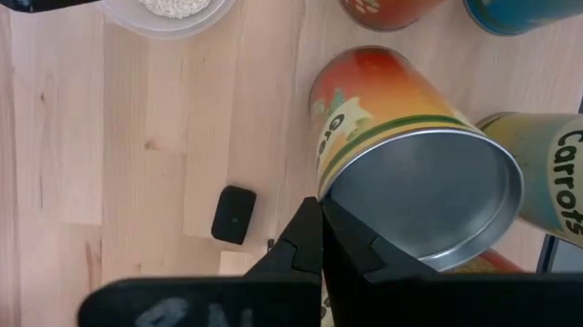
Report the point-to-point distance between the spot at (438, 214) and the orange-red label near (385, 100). 0.053 metres
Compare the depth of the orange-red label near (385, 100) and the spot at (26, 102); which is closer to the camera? the orange-red label near (385, 100)
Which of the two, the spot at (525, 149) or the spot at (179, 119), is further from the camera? the spot at (179, 119)
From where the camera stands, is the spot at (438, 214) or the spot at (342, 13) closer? the spot at (438, 214)
